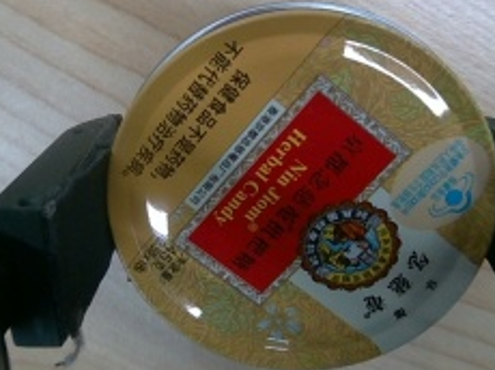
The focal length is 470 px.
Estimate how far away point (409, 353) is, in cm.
12.6
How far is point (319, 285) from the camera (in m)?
0.082
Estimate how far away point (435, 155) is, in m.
0.077
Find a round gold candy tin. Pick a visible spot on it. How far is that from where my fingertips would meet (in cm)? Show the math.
Where the fingertips would meet: pixel (291, 153), depth ≈ 11.2 cm
Round gold candy tin: pixel (302, 198), depth ≈ 7.9 cm
Forward = object depth − fingertip depth = 7.9 − 11.2 = -3.3 cm
Right of the fingertips ≈ -0.1 cm
Down from the fingertips ≈ 0.5 cm
Distance = √(forward² + right² + down²) = √((-3.3)² + (-0.1)² + 0.5²) = 3.3 cm
